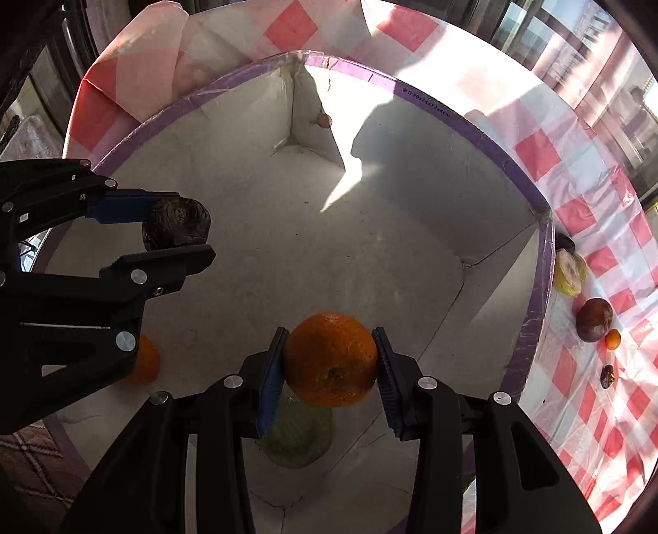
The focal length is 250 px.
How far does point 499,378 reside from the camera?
0.100 metres

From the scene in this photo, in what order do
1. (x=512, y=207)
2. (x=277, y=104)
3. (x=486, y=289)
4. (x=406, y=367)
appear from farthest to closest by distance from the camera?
(x=277, y=104), (x=486, y=289), (x=512, y=207), (x=406, y=367)

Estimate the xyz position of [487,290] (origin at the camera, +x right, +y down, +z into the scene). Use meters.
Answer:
(0.122, 0.013, 0.170)

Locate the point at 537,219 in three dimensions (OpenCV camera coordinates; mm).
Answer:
(147, -38, 133)

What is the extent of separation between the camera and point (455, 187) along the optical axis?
0.183m

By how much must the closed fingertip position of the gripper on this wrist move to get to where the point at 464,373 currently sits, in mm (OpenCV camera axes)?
(82, 26, 4)

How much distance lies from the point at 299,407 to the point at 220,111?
0.223 meters

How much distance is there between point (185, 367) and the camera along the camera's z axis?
176 mm

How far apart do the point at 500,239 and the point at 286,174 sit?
212 mm

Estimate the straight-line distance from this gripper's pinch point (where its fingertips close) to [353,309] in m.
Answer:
0.080

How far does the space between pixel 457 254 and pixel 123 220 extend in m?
0.270

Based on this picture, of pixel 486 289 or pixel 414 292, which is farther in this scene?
pixel 414 292

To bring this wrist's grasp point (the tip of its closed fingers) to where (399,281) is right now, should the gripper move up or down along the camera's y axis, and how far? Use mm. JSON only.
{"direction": "up", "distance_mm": 30}

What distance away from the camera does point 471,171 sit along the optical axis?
0.161 meters

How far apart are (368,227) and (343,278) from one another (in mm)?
56

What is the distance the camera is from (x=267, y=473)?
0.154 meters

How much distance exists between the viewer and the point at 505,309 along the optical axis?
133mm

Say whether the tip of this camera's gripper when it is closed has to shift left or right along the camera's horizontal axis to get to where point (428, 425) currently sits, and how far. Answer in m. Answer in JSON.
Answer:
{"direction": "right", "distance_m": 0.027}

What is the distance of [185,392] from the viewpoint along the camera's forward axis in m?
0.169

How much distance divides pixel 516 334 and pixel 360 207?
17.9 cm

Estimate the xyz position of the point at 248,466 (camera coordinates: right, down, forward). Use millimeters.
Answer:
(-67, 157, 154)

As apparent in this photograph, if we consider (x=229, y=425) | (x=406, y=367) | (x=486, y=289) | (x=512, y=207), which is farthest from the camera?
(x=486, y=289)

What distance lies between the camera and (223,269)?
207mm

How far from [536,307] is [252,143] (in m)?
0.259

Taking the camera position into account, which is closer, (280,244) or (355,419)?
(355,419)

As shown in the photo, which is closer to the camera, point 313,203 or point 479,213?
point 479,213

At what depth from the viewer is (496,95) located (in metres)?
0.193
